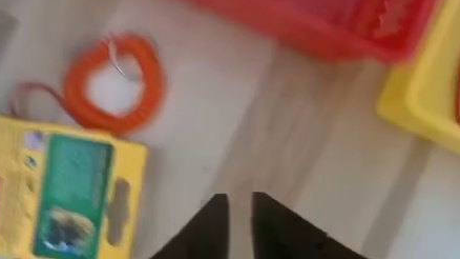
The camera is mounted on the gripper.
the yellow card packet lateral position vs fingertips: 10.4 centimeters left
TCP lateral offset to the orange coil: 6.1 centimeters left
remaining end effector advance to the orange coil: 8.7 centimeters
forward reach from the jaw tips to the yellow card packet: 5.4 centimeters
